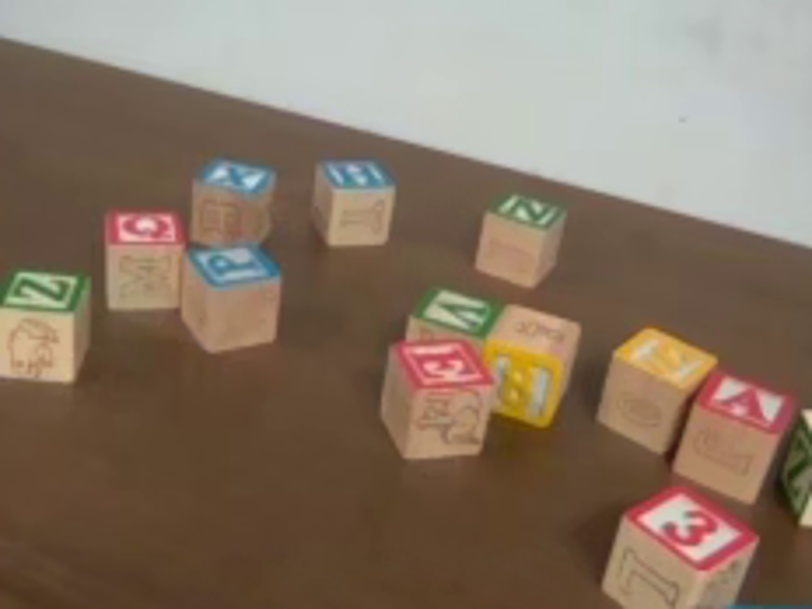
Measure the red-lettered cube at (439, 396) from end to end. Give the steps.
True size ~ 4.1 cm
Opposite edges: (439, 341), (439, 456)
Apparent size = 456 - 341 = 115 px
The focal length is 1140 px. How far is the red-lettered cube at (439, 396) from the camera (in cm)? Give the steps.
Depth = focal length * true size / apparent size = 1140 * 4.1 / 115 = 40.6 cm
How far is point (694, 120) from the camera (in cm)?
59.3
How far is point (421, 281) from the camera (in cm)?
51.6
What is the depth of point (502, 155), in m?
0.643
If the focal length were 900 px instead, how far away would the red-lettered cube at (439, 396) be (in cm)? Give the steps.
Depth = focal length * true size / apparent size = 900 * 4.1 / 115 = 32.1 cm
